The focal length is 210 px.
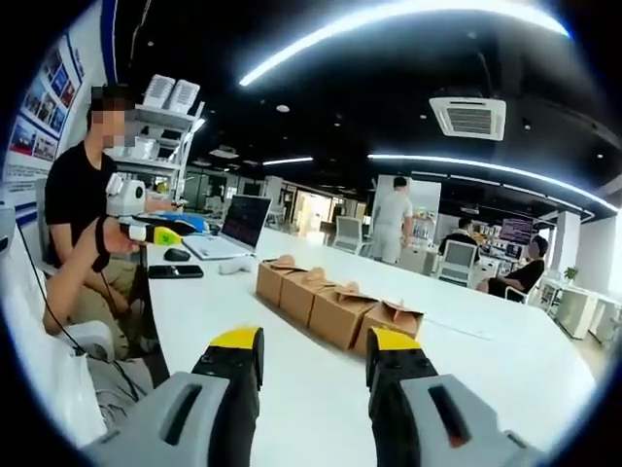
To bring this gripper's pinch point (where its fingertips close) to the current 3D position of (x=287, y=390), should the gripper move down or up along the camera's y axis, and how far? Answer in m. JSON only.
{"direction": "down", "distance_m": 0.154}

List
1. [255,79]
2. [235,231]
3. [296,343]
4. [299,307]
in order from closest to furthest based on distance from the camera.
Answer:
[296,343] → [299,307] → [235,231] → [255,79]

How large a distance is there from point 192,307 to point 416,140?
3.92m

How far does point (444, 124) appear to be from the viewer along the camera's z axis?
197.1 cm

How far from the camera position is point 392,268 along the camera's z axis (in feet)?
3.62

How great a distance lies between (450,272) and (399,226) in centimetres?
96.1

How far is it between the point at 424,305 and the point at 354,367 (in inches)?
17.01

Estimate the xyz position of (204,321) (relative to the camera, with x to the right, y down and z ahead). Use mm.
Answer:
(-210, 166, 325)

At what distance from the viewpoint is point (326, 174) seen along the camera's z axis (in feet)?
18.17

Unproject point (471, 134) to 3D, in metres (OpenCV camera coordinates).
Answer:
(2.119, -1.344, 1.884)

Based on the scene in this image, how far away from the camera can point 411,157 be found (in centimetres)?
383.3

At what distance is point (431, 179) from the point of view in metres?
4.64

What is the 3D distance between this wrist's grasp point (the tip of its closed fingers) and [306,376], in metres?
0.20

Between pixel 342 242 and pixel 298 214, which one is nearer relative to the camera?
pixel 342 242

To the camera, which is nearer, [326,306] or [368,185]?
[326,306]

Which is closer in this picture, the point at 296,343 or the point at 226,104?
the point at 296,343

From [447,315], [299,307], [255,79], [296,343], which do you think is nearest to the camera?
[296,343]

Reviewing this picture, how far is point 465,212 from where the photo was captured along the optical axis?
14.962ft

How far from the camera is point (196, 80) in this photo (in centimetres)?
211.1

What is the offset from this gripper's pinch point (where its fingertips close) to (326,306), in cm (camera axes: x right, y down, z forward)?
(1.0, 7.8, 23.2)

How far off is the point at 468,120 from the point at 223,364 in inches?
111.91

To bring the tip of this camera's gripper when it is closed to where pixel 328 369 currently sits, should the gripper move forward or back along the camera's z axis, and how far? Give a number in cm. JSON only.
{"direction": "forward", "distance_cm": 14.5}

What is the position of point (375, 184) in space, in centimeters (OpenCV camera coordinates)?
(173.3, -142.1, 547.3)

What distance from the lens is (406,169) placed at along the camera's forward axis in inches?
191.61

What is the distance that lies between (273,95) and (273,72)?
0.62m

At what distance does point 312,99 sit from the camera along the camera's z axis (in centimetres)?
266.8

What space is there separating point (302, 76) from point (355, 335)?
113.17 inches
